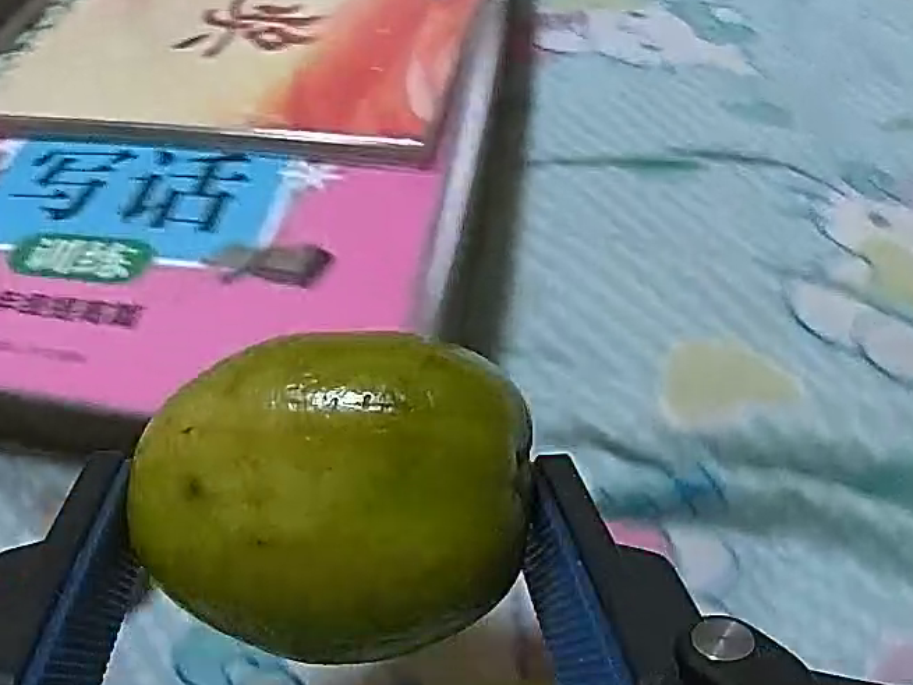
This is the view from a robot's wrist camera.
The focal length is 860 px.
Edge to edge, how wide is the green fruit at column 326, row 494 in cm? 4.8
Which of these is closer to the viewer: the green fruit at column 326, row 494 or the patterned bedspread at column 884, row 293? green fruit
